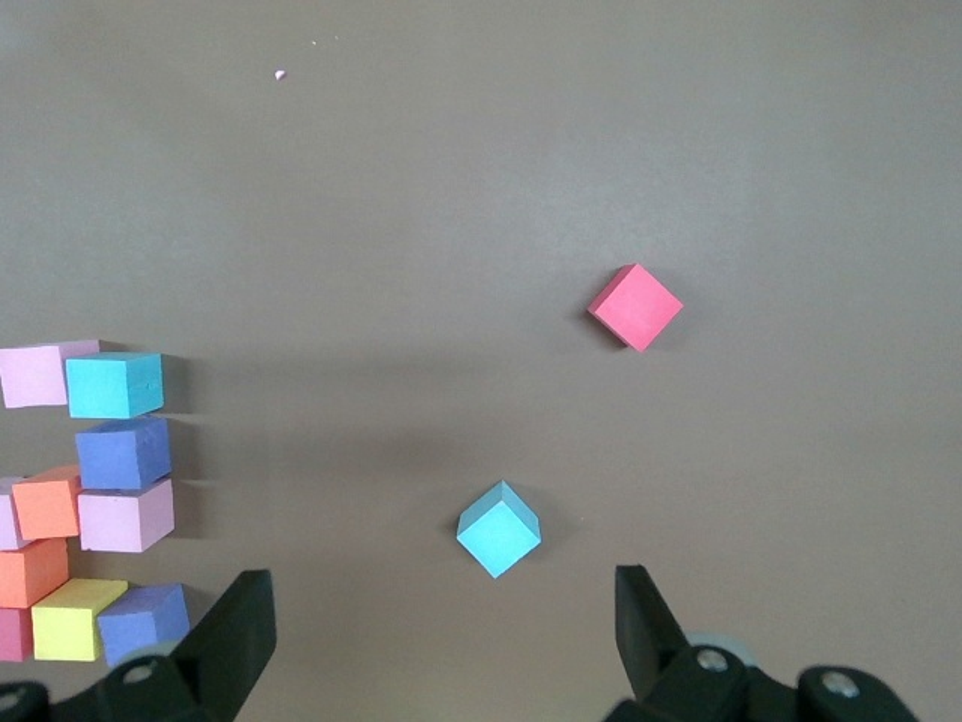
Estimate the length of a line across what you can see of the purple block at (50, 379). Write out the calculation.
True size ≈ 5.9 cm
Opposite edges: (48, 345), (52, 405)
Apparent size = sqrt((52 - 48)^2 + (405 - 345)^2) = 60 px
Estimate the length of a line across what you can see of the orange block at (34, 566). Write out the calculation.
True size ≈ 6.4 cm
Opposite edges: (34, 543), (34, 603)
Apparent size = 603 - 543 = 60 px
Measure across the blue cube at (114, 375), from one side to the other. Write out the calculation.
True size ≈ 6.4 cm
Opposite edges: (114, 352), (114, 417)
Apparent size = 417 - 352 = 65 px
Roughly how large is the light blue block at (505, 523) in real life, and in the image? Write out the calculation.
True size ≈ 7.3 cm
Opposite edges: (472, 553), (526, 505)
Apparent size = sqrt((526 - 472)^2 + (553 - 505)^2) = 72 px
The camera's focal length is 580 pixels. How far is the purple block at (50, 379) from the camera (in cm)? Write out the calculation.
Depth = focal length * true size / apparent size = 580 * 5.9 / 60 = 57.0 cm
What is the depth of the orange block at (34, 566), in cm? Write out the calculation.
Depth = focal length * true size / apparent size = 580 * 6.4 / 60 = 61.9 cm
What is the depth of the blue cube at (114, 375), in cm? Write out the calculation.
Depth = focal length * true size / apparent size = 580 * 6.4 / 65 = 57.1 cm
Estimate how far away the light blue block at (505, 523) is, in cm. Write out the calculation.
Depth = focal length * true size / apparent size = 580 * 7.3 / 72 = 58.8 cm
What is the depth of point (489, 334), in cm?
60.5
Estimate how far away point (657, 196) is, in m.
0.580
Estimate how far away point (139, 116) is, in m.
0.586
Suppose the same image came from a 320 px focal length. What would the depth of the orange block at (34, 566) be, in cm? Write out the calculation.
Depth = focal length * true size / apparent size = 320 * 6.4 / 60 = 34.1 cm
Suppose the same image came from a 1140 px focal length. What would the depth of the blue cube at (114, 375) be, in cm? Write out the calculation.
Depth = focal length * true size / apparent size = 1140 * 6.4 / 65 = 112.2 cm
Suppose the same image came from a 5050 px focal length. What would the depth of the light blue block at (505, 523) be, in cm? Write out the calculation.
Depth = focal length * true size / apparent size = 5050 * 7.3 / 72 = 512.0 cm
